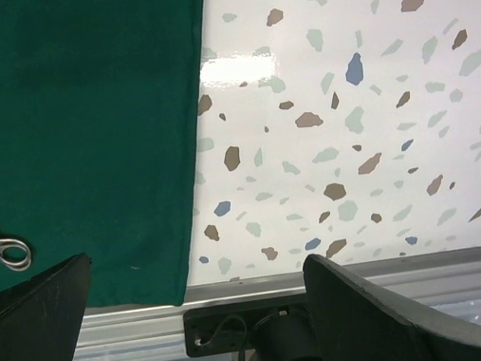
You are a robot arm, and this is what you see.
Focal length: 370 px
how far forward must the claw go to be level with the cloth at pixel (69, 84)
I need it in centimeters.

About 12.8 centimeters

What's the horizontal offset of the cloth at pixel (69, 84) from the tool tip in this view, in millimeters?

Left: 79 millimeters

